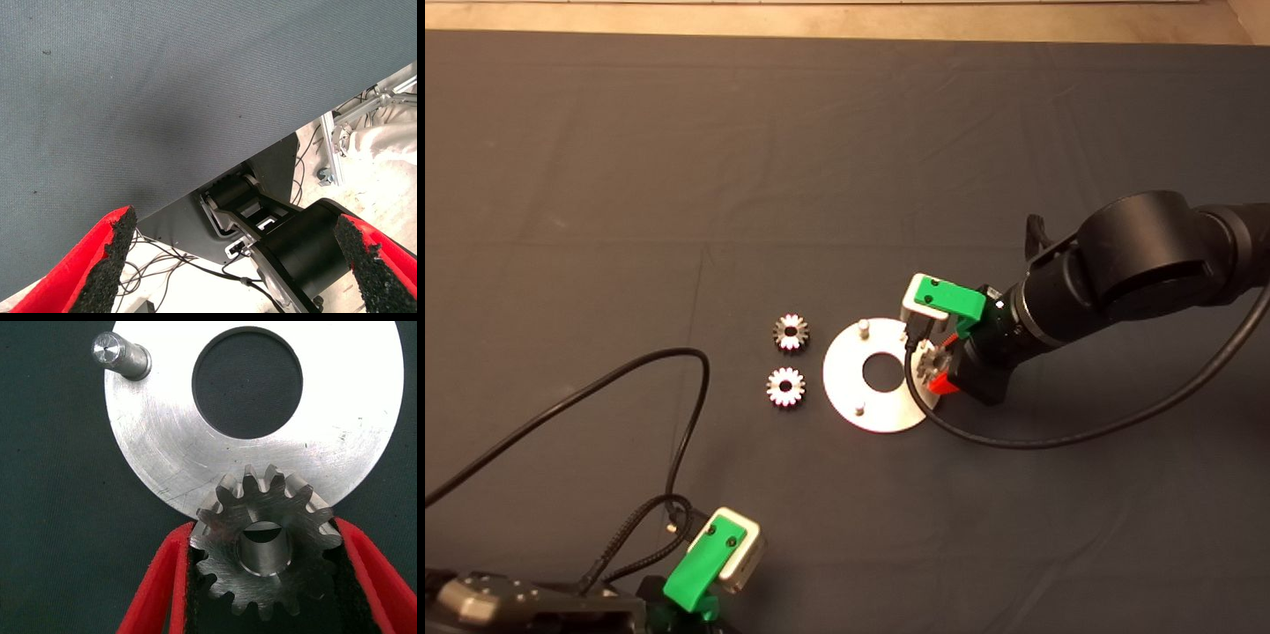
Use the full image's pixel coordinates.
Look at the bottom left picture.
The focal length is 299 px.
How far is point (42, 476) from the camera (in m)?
0.156
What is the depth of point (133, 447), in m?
0.143
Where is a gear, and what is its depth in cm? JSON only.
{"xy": [266, 545], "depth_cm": 9.1}
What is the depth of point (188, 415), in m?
0.140
